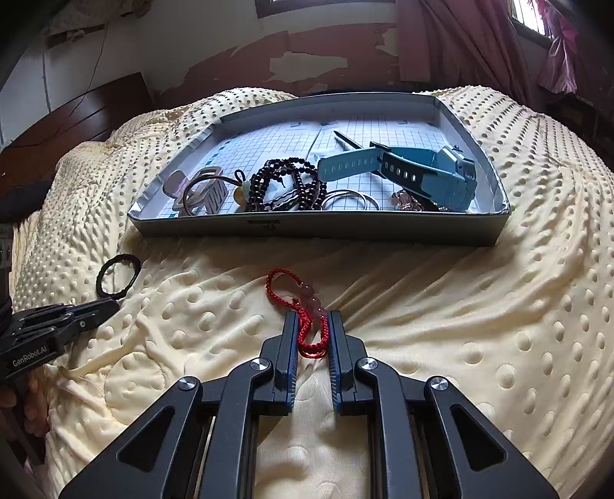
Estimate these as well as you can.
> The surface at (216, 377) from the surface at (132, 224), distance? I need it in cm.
23.5 cm
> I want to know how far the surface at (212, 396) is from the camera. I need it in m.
0.064 m
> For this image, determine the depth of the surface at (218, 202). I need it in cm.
21.0 cm
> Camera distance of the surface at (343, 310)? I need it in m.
0.117 m
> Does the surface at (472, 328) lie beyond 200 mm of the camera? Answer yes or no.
no
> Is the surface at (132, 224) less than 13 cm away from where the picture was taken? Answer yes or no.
no
